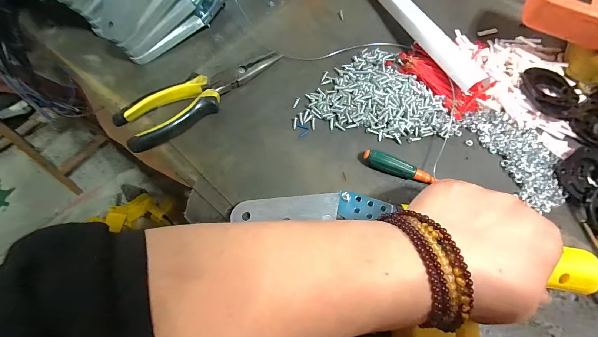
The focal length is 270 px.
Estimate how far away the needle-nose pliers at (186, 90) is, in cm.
29.6
